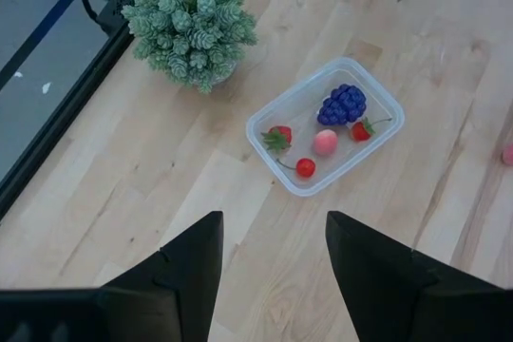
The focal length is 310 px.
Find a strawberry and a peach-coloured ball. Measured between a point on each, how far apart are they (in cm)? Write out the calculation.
Strawberry: at (277, 138), depth ≈ 39.3 cm
Peach-coloured ball: at (326, 138), depth ≈ 39.2 cm
Difference in the image plane ≈ 6.2 cm
Depth difference = 39.3 − 39.2 = 0.1 cm
Straight-line distance = √(difference in the image plane² + depth difference²) = √(6.2² + 0.1²) = 6.2 cm
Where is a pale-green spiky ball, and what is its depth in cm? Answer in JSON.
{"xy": [193, 32], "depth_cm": 33.5}
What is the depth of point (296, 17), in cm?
47.6
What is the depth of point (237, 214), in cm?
40.1
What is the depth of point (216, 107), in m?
0.44
